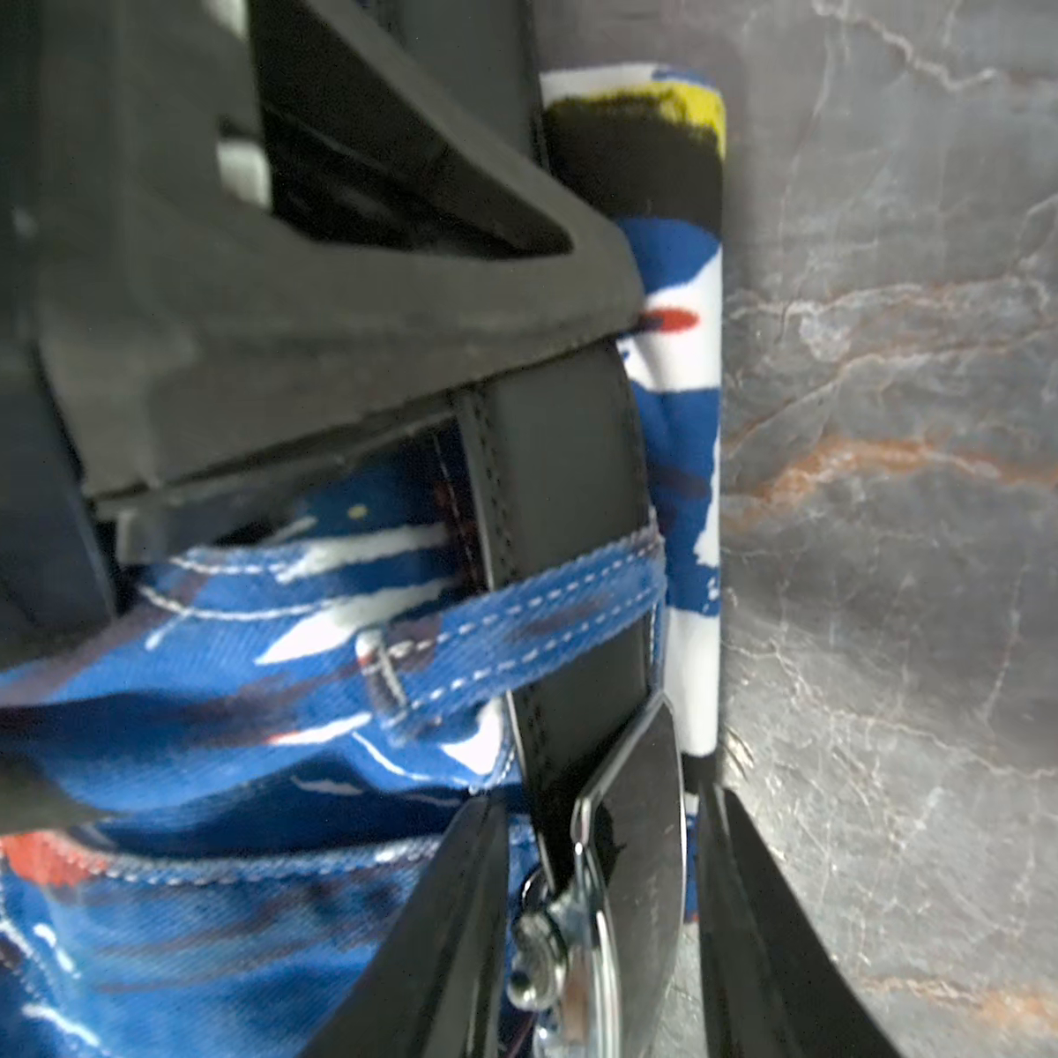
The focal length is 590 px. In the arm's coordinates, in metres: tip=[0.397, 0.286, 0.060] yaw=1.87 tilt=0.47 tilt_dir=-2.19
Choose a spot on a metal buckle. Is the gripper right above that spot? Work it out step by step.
Metal buckle: at (637, 881)
Spot straight below the gripper: (596, 859)
Offset right in the picture ≈ 0.005 m
Offset up in the picture ≈ -0.007 m
Picture right, in the arm's axes = (cos(yaw), sin(yaw)) = (cos(1.87), sin(1.87)) = (-0.295, 0.956)
Picture up, in the arm's axes = (-sin(yaw), cos(yaw)) = (-0.956, -0.295)
Move = offset right × picture right + offset up × picture up = 0.005 × (-0.295, 0.956) + (-0.007) × (-0.956, -0.295) = (0.005, 0.007) m
Target = tip + move = (0.397, 0.286) + (0.005, 0.007) = (0.402, 0.293) m
Distance to move = √(0.005² + 0.007²) = 0.009 m
Lined up (within 0.02 m)? 0.009 < 0.02, so yes
